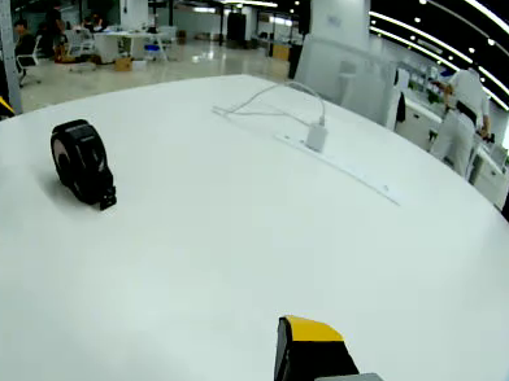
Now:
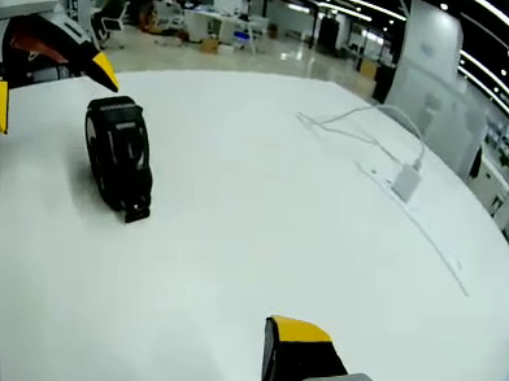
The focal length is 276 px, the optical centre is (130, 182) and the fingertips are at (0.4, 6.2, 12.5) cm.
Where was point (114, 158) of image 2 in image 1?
[84, 164]
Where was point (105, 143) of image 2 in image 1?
[75, 154]
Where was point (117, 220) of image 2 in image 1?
[93, 211]
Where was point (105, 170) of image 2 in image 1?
[76, 176]
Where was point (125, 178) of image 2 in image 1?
[92, 178]
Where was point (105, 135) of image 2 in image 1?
[74, 148]
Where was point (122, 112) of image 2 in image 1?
[83, 130]
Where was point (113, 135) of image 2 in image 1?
[80, 147]
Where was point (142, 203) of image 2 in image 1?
[109, 193]
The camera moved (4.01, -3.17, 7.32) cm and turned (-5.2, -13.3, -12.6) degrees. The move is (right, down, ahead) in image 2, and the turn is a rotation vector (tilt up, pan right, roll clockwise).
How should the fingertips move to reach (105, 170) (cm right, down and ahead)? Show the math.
Same point in image 1: (76, 176)
Lens distortion: small
Corrected for the turn = (76, 176) rotated by (5.2, 13.3, 12.6) degrees = (145, 147)
Parallax in x = 145 − 105 = 40 px
Pixels from centre = 145 − 130 = 15 px
Depth = (focal length × move right − pixels from centre × move ahead) ÷ parallax = (276 × 4.01 − 15 × 7.32) ÷ 40 = (1106.76 − 109.8) ÷ 40 = 996.96 ÷ 40 = 24.9 cm
Right of the camera = (x − centre x) × depth ÷ focal length = (105 − 130) × 24.9 ÷ 276 = -2.3 cm
Down from the camera = (y − centre y) × depth ÷ focal length = (170 − 182) × 24.9 ÷ 276 = -1.1 cm
Offset = (right, down, depth) − fingertips = (-2.3, -1.1, 24.9) − (0.4, 6.2, 12.5) = (-2.7, -7.3, 12.4) cm
Between the fingers? no
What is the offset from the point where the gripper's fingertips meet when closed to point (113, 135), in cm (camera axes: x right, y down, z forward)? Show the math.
Same point in image 1: (80, 147)
Lens distortion: small
Corrected for the turn = (80, 147) rotated by (5.2, 13.3, 12.6) degrees = (155, 119)
Parallax in x = 155 − 113 = 42 px
Pixels from centre = 155 − 130 = 25 px
Depth = (focal length × move right − pixels from centre × move ahead) ÷ parallax = (276 × 4.01 − 25 × 7.32) ÷ 42 = (1106.76 − 183) ÷ 42 = 923.76 ÷ 42 = 22.0 cm
Right of the camera = (x − centre x) × depth ÷ focal length = (113 − 130) × 22.0 ÷ 276 = -1.4 cm
Down from the camera = (y − centre y) × depth ÷ focal length = (135 − 182) × 22.0 ÷ 276 = -3.7 cm
Offset = (right, down, depth) − fingertips = (-1.4, -3.7, 22.0) − (0.4, 6.2, 12.5) = (-1.8, -9.9, 9.5) cm
Between the fingers? no
